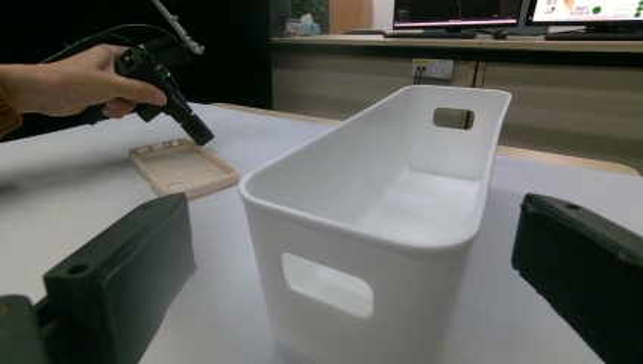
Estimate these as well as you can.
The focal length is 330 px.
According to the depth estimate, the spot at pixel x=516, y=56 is 97.9 cm from the camera.
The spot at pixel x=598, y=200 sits 31.7 cm from the camera.
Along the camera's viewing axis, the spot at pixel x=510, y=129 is 139.0 cm out.
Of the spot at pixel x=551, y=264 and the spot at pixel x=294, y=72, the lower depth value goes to the spot at pixel x=551, y=264.
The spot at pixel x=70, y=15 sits 120.9 cm from the camera.
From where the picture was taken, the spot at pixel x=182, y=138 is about 47.3 cm away.
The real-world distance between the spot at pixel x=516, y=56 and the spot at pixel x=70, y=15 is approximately 154.6 cm.
